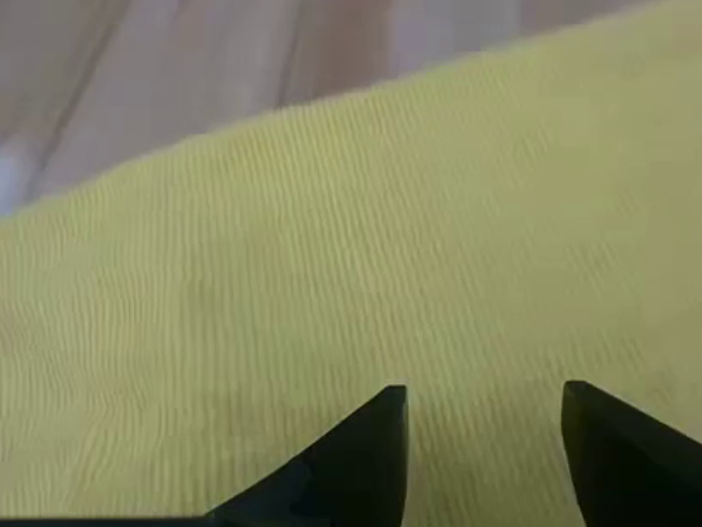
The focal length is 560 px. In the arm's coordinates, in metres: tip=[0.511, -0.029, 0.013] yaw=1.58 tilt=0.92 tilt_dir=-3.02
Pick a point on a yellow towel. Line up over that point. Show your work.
Yellow towel: pixel (483, 323)
Where the gripper would land: (485, 425)
Error right in the image ~ 0.000 m
Error up in the image ~ 0.025 m
Image right, in the arm's axes = (cos(yaw), sin(yaw)) = (cos(1.58), sin(1.58)) = (-0.009, 1.000)
Image up, in the arm's axes = (-sin(yaw), cos(yaw)) = (-1.000, -0.009)
Move = error right * image right + error up * image up = 0.000 * (-0.009, 1.000) + 0.025 * (-1.000, -0.009) = (-0.025, 0.000) m
New position = tip + move = (0.511, -0.029) + (-0.025, 0.000) = (0.486, -0.029) m
Length of the move = sqrt((-0.025)**2 + 0.000**2) = 0.025 m
Lined up before moving (within 0.02 m)? 0.025 >= 0.02, so no
